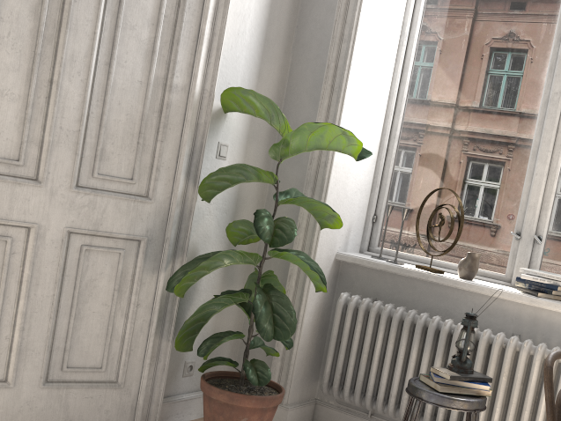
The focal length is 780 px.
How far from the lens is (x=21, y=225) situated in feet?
10.5

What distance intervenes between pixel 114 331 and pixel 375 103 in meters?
1.81

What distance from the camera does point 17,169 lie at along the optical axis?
3.18 metres

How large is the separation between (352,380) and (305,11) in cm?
191

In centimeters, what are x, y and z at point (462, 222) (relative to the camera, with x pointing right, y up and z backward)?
(88, -6, -377)

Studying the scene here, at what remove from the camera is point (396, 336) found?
3.81m

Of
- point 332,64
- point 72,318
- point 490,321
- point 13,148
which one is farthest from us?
point 332,64

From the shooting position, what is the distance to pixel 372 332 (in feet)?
12.6

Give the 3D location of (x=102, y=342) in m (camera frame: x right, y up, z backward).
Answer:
(-0.79, -0.59, -3.47)

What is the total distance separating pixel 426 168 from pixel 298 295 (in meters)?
0.98

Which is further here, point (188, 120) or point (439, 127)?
point (439, 127)

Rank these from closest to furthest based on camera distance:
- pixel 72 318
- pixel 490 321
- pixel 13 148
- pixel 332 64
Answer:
1. pixel 13 148
2. pixel 72 318
3. pixel 490 321
4. pixel 332 64

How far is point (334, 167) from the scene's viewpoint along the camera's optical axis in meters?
3.94

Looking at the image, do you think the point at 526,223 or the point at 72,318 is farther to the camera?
the point at 526,223

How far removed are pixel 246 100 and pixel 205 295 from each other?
98 cm

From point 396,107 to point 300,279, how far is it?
1102 millimetres

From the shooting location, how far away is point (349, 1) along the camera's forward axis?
3926 mm

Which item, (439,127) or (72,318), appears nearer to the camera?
(72,318)

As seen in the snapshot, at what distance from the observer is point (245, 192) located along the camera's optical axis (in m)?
3.97

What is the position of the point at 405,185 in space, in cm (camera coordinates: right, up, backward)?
(68, 14, -425)

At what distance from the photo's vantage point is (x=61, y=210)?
3274mm

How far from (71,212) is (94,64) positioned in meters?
0.62

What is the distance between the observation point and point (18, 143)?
3172 millimetres
